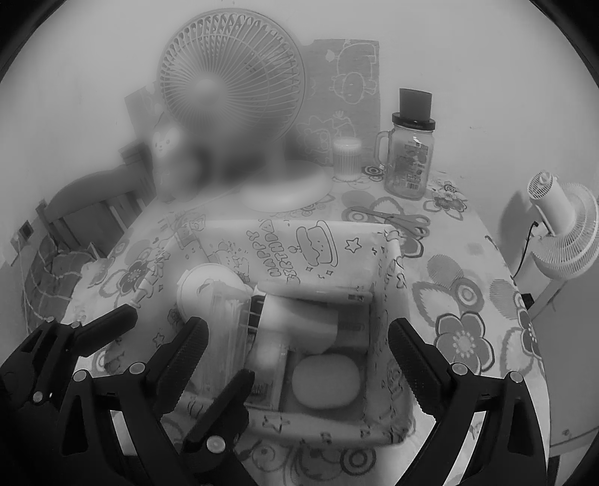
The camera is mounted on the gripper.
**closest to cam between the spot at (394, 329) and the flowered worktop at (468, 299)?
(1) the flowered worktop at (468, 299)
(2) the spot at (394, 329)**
(2) the spot at (394, 329)

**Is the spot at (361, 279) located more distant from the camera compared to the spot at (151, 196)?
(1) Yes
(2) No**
(2) No

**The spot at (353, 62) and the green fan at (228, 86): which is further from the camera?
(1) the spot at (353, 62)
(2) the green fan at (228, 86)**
(1) the spot at (353, 62)

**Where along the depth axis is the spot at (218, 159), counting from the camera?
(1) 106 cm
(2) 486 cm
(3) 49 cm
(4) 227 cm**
(3) 49 cm

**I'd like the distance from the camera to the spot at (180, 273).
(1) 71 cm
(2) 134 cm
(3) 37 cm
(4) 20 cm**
(4) 20 cm

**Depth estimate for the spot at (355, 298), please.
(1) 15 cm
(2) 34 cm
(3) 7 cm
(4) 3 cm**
(1) 15 cm

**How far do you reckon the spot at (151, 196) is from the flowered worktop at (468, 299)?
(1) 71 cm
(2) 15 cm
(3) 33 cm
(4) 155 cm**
(1) 71 cm

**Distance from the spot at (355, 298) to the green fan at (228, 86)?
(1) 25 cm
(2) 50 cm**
(1) 25 cm

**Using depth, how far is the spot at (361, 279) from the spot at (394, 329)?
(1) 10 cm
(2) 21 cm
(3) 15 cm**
(1) 10 cm

